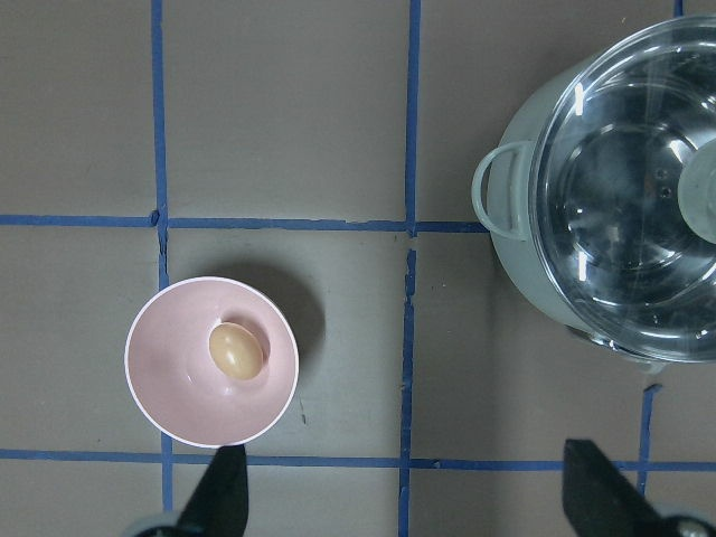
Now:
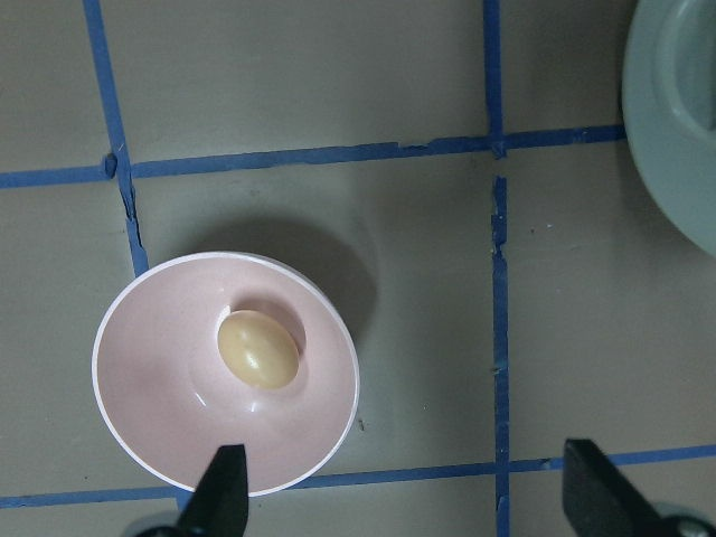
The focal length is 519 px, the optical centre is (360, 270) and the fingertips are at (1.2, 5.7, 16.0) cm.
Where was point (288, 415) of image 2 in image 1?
[248, 399]
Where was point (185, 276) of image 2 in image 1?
[193, 293]
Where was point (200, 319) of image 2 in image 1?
[199, 325]
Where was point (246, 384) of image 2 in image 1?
[224, 374]
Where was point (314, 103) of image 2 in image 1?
[293, 190]
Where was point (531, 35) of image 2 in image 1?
[435, 161]
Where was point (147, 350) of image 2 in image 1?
[161, 343]
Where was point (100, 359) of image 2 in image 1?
[130, 346]
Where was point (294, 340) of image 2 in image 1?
[262, 348]
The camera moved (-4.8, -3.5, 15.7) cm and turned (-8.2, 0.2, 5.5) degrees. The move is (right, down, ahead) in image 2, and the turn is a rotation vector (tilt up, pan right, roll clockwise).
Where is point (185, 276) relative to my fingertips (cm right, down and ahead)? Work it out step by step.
In image 1: (193, 293)
Lens distortion: small
With the camera's turn undone = (193, 293) rotated by (8.2, -0.2, -5.5) degrees = (190, 235)
Shift in y = 235 - 276 = -41 px
Pixels from centre = 235 - 270 = -35 px
Depth = (focal length * move down - pixels from centre * move ahead) / shift = (519 * (-3.5) - (-35) * 15.7) / (-41) = (-1816.5 - (-549.5)) / (-41) = -1267 / (-41) = 30.9 cm
Right of the camera = (x - centre x) * depth / focal length = (185 - 360) * 30.9 / 519 = -10.4 cm
Down from the camera = (y - centre y) * depth / focal length = (276 - 270) * 30.9 / 519 = 0.4 cm
Offset = (right, down, depth) - fingertips = (-10.4, 0.4, 30.9) - (1.2, 5.7, 16.0) = (-11.6, -5.3, 14.9) cm
Between the fingers? no
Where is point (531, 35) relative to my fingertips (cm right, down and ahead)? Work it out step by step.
In image 1: (435, 161)
Lens distortion: small
With the camera's turn undone = (435, 161) rotated by (8.2, -0.2, -5.5) degrees = (421, 74)
Shift in x = 421 - 531 = -110 px
Pixels from centre = 421 - 360 = 61 px
Depth = (focal length * move right - pixels from centre * move ahead) / shift = (519 * (-4.8) - 61 * 15.7) / (-110) = (-2491.2 - 957.7) / (-110) = -3448.9 / (-110) = 31.4 cm
Right of the camera = (x - centre x) * depth / focal length = (531 - 360) * 31.4 / 519 = 10.3 cm
Down from the camera = (y - centre y) * depth / focal length = (35 - 270) * 31.4 / 519 = -14.2 cm
Offset = (right, down, depth) - fingertips = (10.3, -14.2, 31.4) - (1.2, 5.7, 16.0) = (9.1, -19.9, 15.4) cm
Between the fingers? no
